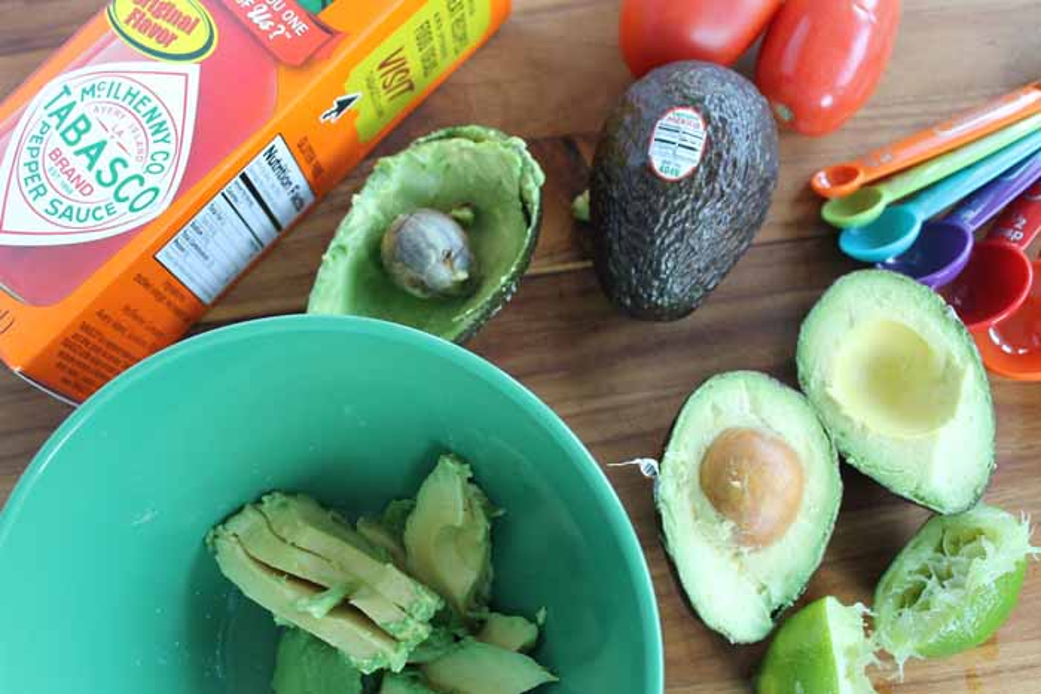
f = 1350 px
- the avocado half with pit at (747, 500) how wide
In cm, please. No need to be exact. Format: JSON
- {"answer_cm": 6}
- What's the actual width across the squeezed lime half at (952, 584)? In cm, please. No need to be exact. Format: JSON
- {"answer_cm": 4}
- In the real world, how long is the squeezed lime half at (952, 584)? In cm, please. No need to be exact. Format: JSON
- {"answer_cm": 7}
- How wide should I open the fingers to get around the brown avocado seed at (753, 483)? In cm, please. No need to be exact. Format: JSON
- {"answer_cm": 3}
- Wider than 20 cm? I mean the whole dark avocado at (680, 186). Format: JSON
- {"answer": false}
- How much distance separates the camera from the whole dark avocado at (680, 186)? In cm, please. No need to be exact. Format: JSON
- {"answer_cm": 47}
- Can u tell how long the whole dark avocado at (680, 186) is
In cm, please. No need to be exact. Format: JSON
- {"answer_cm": 9}
